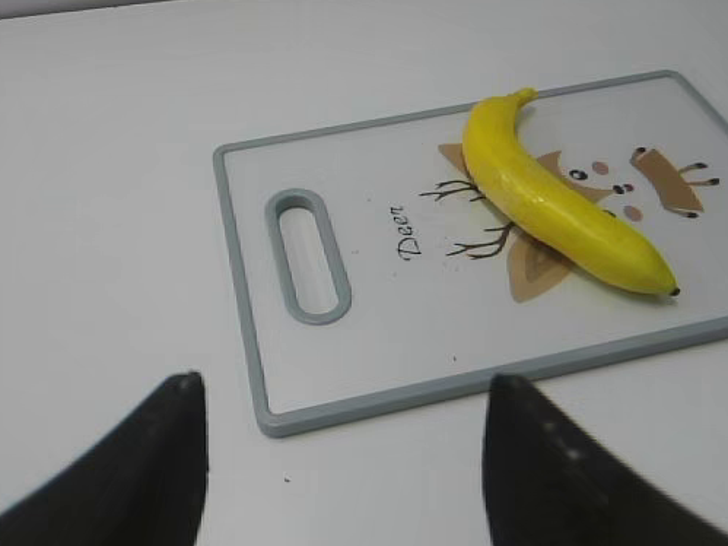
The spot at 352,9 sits 63.7 cm from the camera.
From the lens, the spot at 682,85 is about 56.0 cm away.
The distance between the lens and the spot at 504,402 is 10.9 cm.
